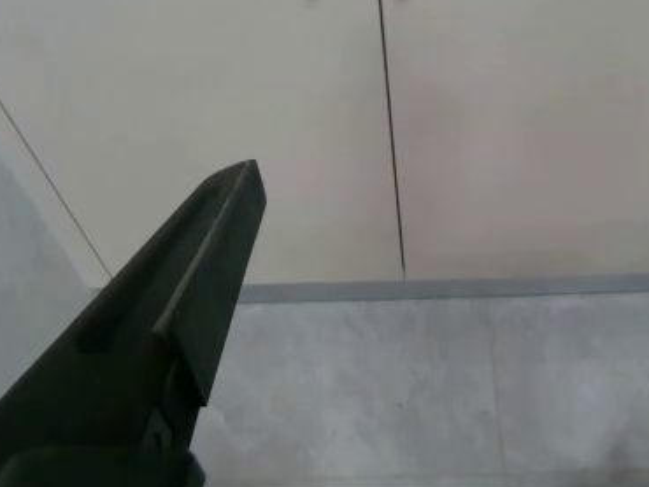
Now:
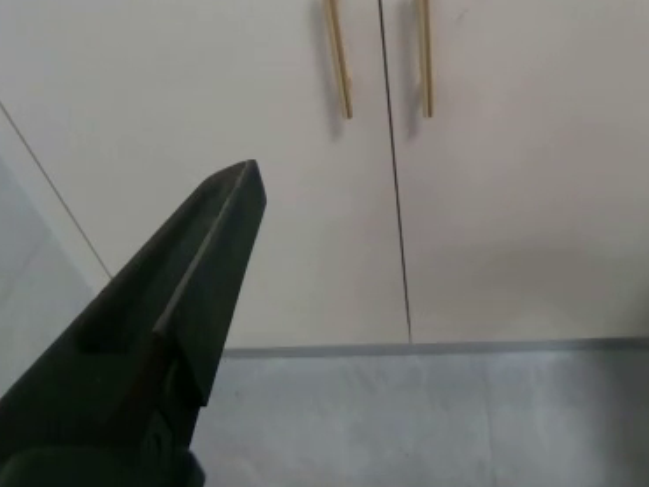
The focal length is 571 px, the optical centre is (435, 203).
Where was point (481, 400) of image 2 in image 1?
[484, 347]
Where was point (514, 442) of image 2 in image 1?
[522, 392]
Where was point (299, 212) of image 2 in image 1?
[271, 103]
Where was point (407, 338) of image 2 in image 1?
[401, 275]
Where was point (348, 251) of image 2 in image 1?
[330, 157]
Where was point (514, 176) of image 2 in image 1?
[525, 55]
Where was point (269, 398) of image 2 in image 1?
[245, 346]
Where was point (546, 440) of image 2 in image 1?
[557, 390]
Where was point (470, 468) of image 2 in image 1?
[472, 420]
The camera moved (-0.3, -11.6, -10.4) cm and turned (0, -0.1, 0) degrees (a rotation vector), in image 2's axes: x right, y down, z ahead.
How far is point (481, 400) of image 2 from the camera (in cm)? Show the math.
Match in image 1: (484, 347)
Lens distortion: small
Without the rotation = (484, 347) rotated by (0, 0.1, 0) degrees = (485, 347)
Disparity in y = 347 - 400 = -53 px
Pixels from centre = 347 - 203 = 144 px
Depth = (focal length * move down - pixels from centre * move ahead) / disparity = (571 * (-11.6) - 144 * (-10.4)) / (-53) = (-6623.6 - (-1497.6)) / (-53) = -5126 / (-53) = 96.7 cm
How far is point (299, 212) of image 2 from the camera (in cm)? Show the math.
Match in image 1: (271, 103)
Lens distortion: small
Without the rotation = (271, 103) rotated by (0, 0.1, 0) degrees = (272, 103)
Disparity in y = 103 - 212 = -109 px
Pixels from centre = 103 - 203 = -100 px
Depth = (focal length * move down - pixels from centre * move ahead) / disparity = (571 * (-11.6) - (-100) * (-10.4)) / (-109) = (-6623.6 - 1040) / (-109) = -7663.6 / (-109) = 70.3 cm
